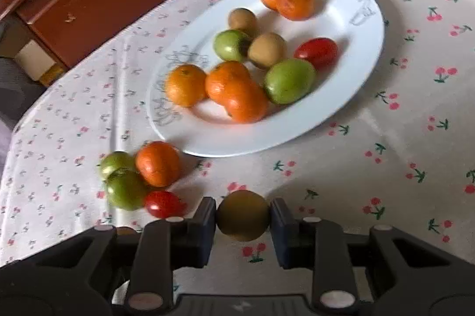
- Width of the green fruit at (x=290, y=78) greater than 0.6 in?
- yes
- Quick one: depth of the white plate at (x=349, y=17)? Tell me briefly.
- 9.3 in.
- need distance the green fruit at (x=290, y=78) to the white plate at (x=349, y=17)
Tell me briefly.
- Just about 3.3 in.
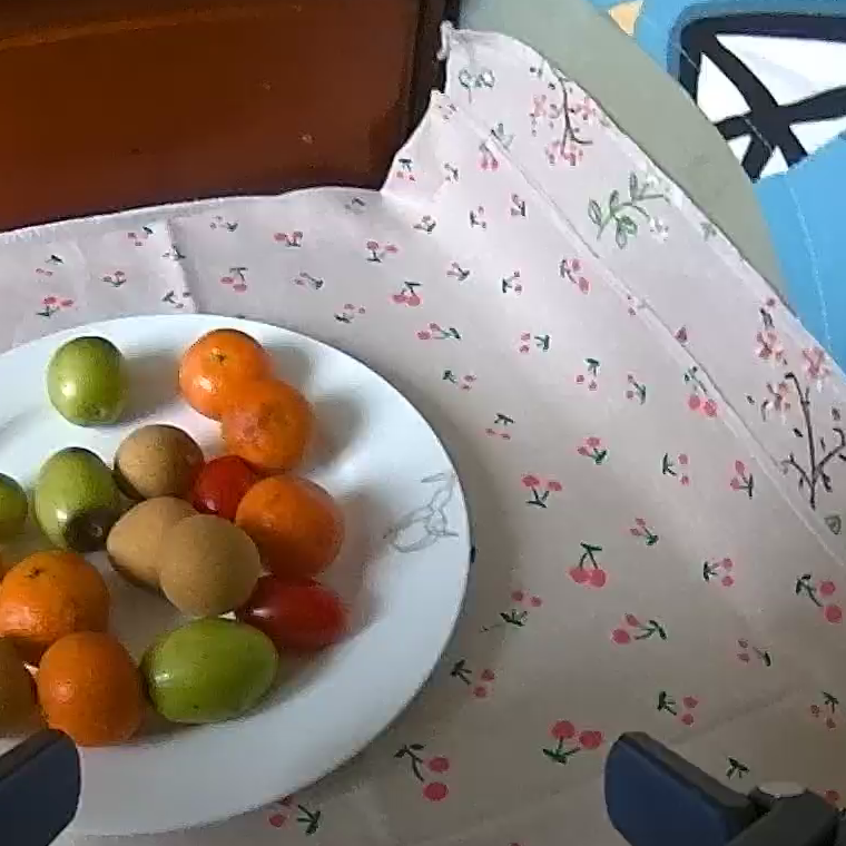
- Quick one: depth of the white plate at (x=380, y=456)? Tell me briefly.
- 11.0 in.
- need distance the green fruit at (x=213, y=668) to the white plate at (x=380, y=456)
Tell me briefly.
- Just about 4.2 in.
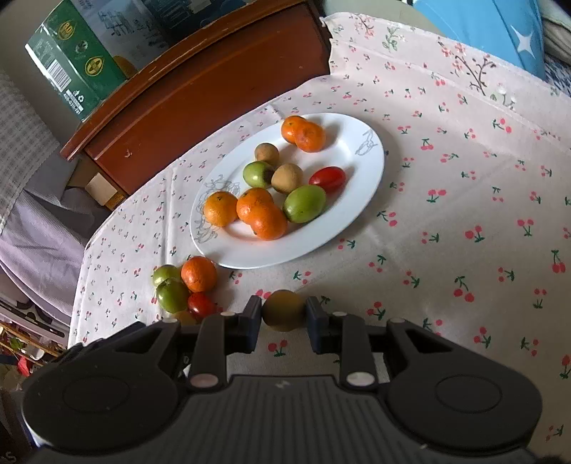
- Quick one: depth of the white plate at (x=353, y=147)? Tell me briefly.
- 9.3 in.
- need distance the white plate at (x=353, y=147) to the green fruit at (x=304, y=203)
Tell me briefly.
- Just about 3.5 in.
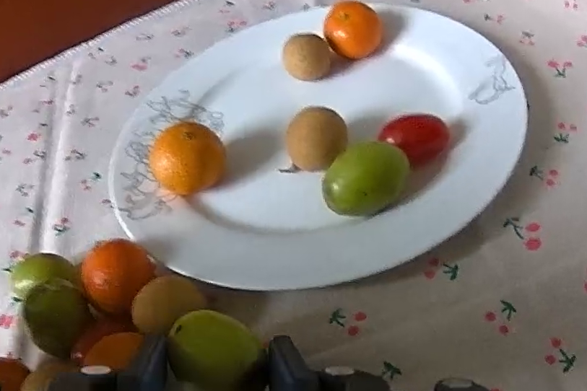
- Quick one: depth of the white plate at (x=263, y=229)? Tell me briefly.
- 8.8 in.
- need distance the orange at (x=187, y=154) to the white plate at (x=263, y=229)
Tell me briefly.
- Just about 1.9 in.
